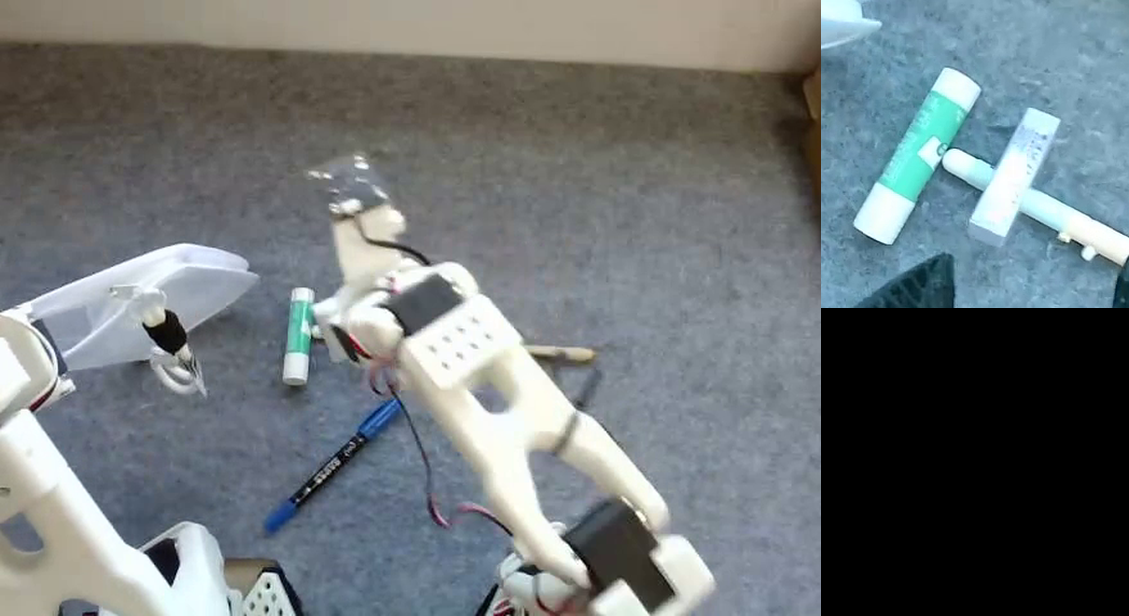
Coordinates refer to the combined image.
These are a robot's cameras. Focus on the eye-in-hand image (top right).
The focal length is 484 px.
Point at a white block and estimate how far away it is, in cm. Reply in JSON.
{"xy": [1015, 177], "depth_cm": 19.1}
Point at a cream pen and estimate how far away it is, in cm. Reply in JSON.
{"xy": [1104, 247], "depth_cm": 20.3}
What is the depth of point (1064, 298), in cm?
21.0
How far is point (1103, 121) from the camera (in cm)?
21.9
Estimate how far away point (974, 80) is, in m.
0.227
